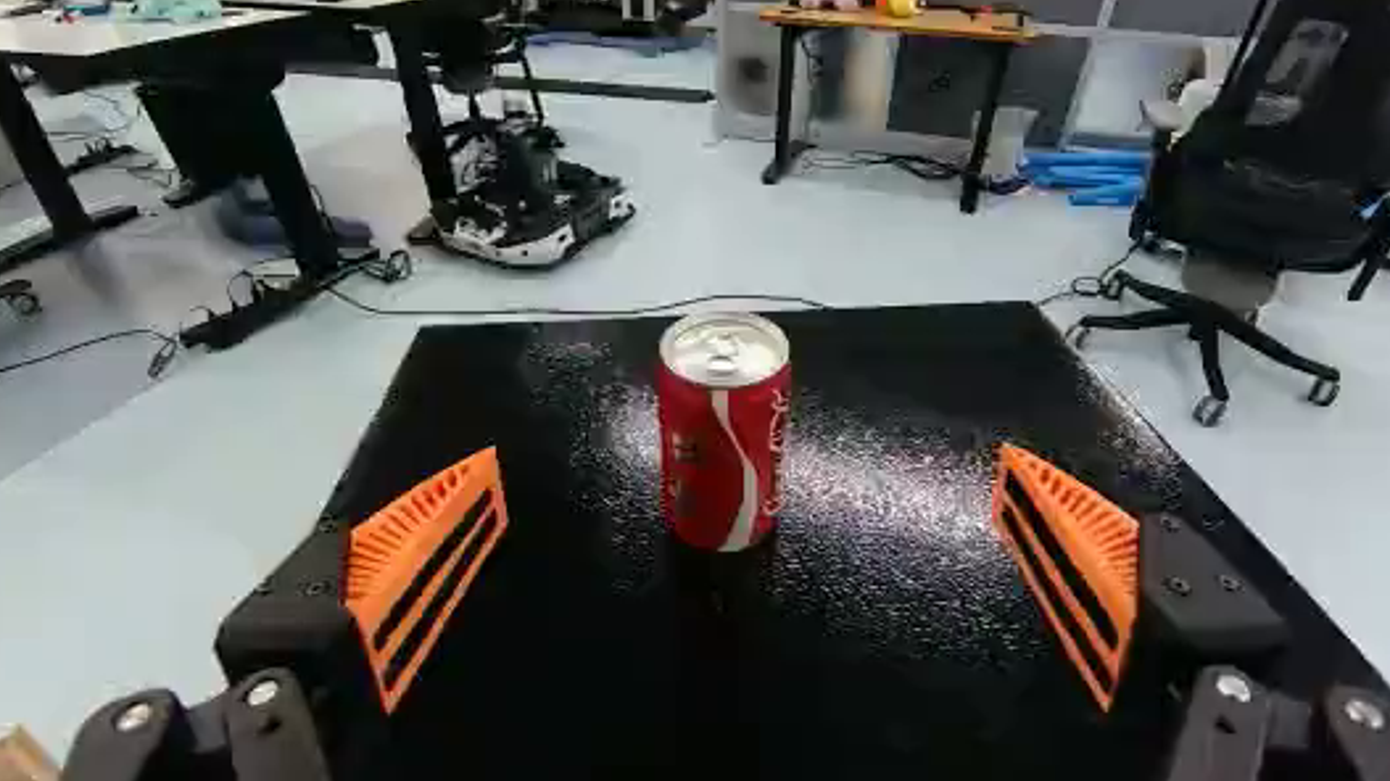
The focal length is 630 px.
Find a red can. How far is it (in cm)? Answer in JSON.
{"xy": [724, 434], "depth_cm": 25.1}
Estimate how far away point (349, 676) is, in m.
0.114
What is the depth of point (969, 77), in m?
2.838
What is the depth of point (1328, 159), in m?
1.364
